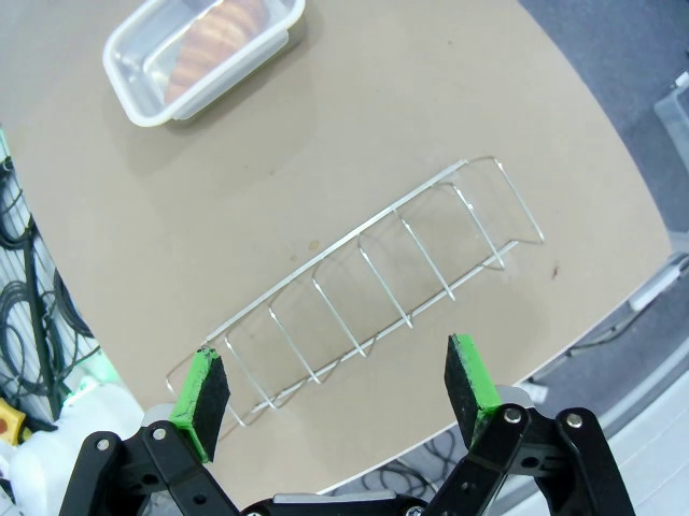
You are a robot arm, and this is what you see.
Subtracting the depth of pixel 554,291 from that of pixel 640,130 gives 74.1 centimetres.
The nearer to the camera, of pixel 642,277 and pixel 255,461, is pixel 642,277.
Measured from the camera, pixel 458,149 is 33.2 centimetres away.
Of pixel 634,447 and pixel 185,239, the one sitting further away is pixel 634,447.
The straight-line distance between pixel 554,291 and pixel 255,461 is 35.9 centimetres.
